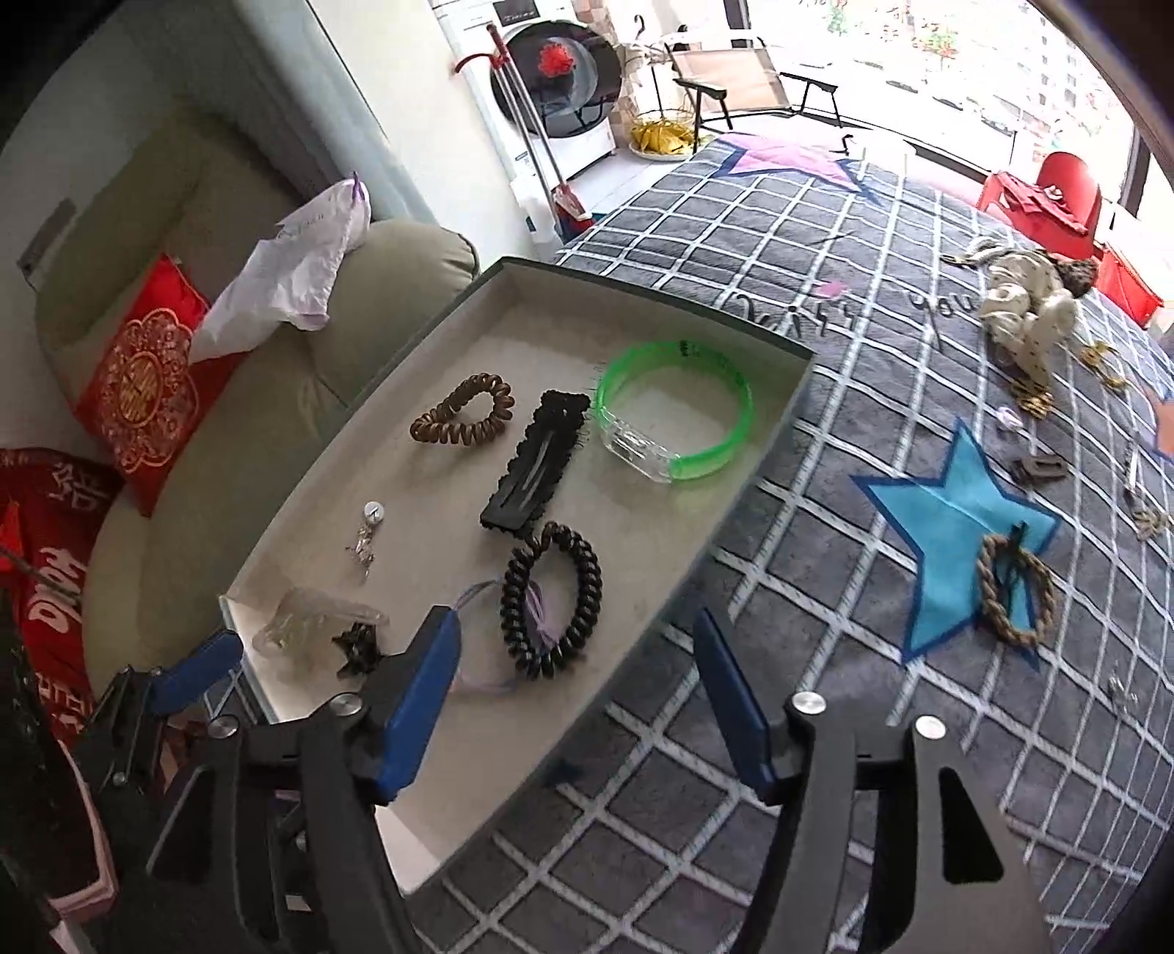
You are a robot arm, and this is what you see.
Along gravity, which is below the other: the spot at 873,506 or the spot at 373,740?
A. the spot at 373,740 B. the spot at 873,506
B.

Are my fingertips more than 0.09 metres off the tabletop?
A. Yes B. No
B.

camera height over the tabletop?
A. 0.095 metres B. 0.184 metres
B.

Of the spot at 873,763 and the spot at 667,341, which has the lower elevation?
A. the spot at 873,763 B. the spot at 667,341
B.

